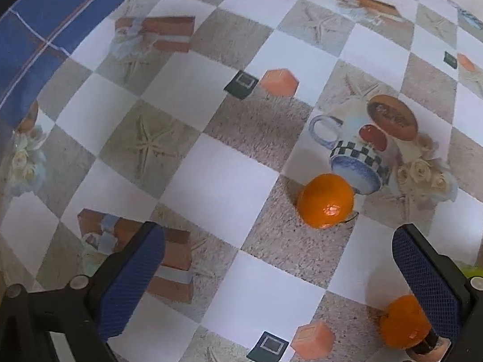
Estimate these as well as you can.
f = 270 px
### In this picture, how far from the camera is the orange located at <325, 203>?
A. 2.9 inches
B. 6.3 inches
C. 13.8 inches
B.

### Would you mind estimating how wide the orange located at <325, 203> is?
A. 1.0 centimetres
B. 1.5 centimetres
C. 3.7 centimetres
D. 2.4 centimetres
C.

